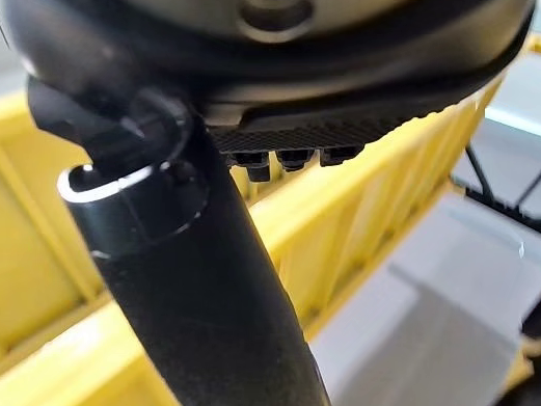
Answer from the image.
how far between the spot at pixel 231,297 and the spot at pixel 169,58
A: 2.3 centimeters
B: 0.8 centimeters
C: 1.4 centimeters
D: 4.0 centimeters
D
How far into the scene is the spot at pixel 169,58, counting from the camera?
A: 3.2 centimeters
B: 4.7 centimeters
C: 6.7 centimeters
B
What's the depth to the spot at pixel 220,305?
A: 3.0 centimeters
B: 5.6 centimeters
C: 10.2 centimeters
B
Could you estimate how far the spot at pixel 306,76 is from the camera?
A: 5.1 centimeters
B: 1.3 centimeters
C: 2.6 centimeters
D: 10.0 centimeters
A
